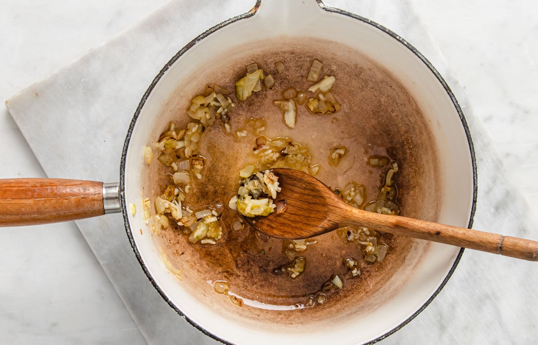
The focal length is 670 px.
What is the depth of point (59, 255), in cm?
35.1
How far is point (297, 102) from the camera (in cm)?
34.8
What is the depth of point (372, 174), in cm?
34.7
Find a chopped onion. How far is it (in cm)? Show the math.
Pixel: (247, 84)
Edges: (237, 98), (260, 69)
Apparent size = sqrt((260 - 237)^2 + (98 - 69)^2) = 37 px
Real size: about 1.9 cm
Distance = focal length * real size / apparent size = 670 * 1.9 / 37 = 34.4 cm
